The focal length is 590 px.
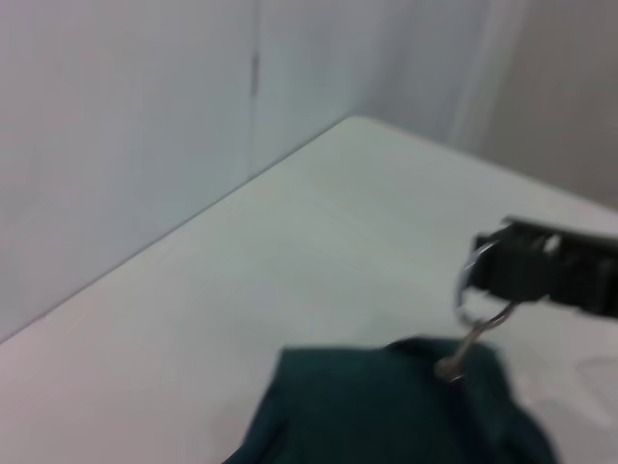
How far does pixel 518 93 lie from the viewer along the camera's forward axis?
130.6 centimetres

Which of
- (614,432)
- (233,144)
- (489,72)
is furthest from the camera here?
(489,72)

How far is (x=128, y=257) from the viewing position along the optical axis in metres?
0.517

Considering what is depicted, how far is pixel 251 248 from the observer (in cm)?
54.8

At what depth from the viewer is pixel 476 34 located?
3.410 feet

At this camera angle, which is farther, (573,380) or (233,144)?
(233,144)

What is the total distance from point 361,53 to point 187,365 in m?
0.446

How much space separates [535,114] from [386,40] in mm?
690

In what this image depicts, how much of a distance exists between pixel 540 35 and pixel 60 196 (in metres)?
1.115

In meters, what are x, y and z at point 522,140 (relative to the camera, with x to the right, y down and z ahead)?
(0.500, -0.214, 1.351)

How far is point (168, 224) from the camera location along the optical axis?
543 mm

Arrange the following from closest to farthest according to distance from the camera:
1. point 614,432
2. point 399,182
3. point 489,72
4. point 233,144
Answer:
point 614,432, point 233,144, point 399,182, point 489,72

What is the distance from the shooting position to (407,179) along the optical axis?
67.5 centimetres

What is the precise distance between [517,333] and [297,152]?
12.58 inches

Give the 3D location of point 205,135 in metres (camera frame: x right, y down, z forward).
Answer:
(-0.087, -0.088, 0.524)

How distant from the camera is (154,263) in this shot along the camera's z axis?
51.8 cm

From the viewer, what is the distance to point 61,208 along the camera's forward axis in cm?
42.2

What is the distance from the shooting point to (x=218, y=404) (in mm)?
413

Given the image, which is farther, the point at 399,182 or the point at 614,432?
the point at 399,182

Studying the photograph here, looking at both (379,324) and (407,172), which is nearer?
(379,324)

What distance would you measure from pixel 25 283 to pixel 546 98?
116.4 centimetres

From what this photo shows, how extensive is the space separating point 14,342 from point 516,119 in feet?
3.890

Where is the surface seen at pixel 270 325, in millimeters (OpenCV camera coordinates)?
(-26, 74, 477)
